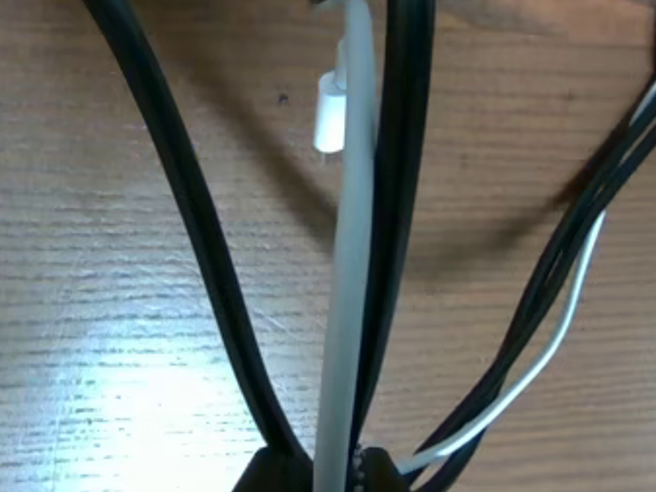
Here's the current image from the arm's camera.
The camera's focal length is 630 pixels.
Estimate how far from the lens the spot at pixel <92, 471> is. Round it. 18 cm.
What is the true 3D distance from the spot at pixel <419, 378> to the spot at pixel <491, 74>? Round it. Close to 10 cm.
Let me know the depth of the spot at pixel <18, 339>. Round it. Roughly 16 cm.
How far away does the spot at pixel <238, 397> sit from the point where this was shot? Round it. Maybe 19 cm.
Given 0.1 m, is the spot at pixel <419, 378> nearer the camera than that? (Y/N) N
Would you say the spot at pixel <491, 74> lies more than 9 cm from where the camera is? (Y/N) Y
